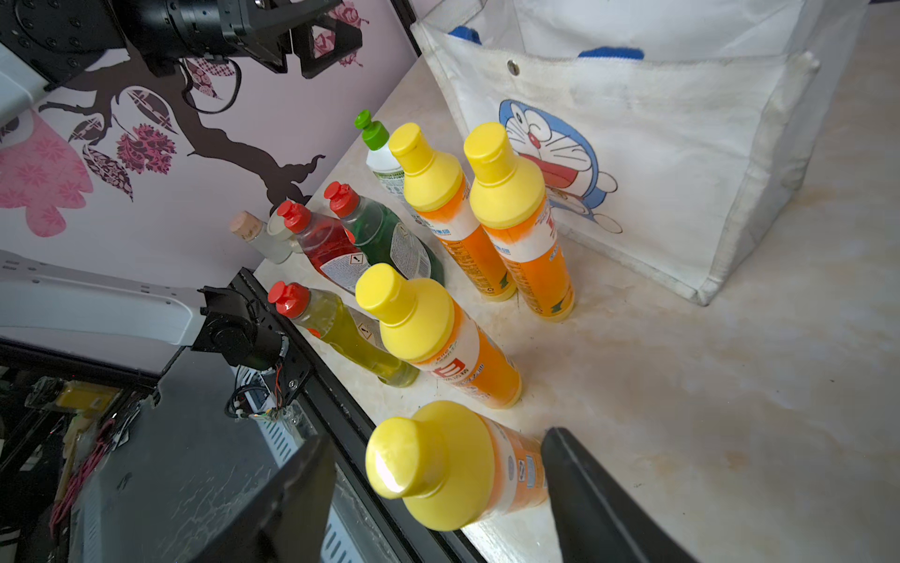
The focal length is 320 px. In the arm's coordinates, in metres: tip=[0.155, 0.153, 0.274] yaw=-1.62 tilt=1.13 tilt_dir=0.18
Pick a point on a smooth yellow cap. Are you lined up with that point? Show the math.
Smooth yellow cap: at (507, 196)
Going straight down, the gripper lands at: (565, 492)
Error right in the image ~ 0.024 m, after correcting for the viewing angle (in raw pixels, the point is left of the landing spot)
Error up in the image ~ 0.144 m
Image right, in the arm's axes = (cos(yaw), sin(yaw)) = (cos(-1.62), sin(-1.62)) = (-0.049, -0.999)
Image up, in the arm's axes = (-sin(yaw), cos(yaw)) = (0.999, -0.049)
Move = error right * image right + error up * image up = 0.024 * (-0.049, -0.999) + 0.144 * (0.999, -0.049) = (0.143, -0.031) m
Target = tip + move = (0.155, 0.153) + (0.143, -0.031) = (0.298, 0.122) m
Length of the move = sqrt(0.143**2 + (-0.031)**2) = 0.146 m
Lined up (within 0.02 m)? 0.146 >= 0.02, so no
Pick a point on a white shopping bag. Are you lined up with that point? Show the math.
White shopping bag: at (667, 143)
Going straight down, the gripper lands at: (565, 492)
Error right in the image ~ 0.125 m
Error up in the image ~ 0.169 m
Image right, in the arm's axes = (cos(yaw), sin(yaw)) = (cos(-1.62), sin(-1.62)) = (-0.049, -0.999)
Image up, in the arm's axes = (-sin(yaw), cos(yaw)) = (0.999, -0.049)
Move = error right * image right + error up * image up = 0.125 * (-0.049, -0.999) + 0.169 * (0.999, -0.049) = (0.163, -0.133) m
Target = tip + move = (0.155, 0.153) + (0.163, -0.133) = (0.318, 0.020) m
Length of the move = sqrt(0.163**2 + (-0.133)**2) = 0.210 m
Lined up (within 0.02 m)? 0.210 >= 0.02, so no
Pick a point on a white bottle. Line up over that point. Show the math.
White bottle: at (382, 163)
Going straight down, the gripper lands at: (565, 492)
Error right in the image ~ -0.135 m
Error up in the image ~ 0.329 m
Image right, in the arm's axes = (cos(yaw), sin(yaw)) = (cos(-1.62), sin(-1.62)) = (-0.049, -0.999)
Image up, in the arm's axes = (-sin(yaw), cos(yaw)) = (0.999, -0.049)
Move = error right * image right + error up * image up = -0.135 * (-0.049, -0.999) + 0.329 * (0.999, -0.049) = (0.335, 0.119) m
Target = tip + move = (0.155, 0.153) + (0.335, 0.119) = (0.490, 0.272) m
Length of the move = sqrt(0.335**2 + 0.119**2) = 0.356 m
Already lined up (within 0.02 m)? 0.356 >= 0.02, so no
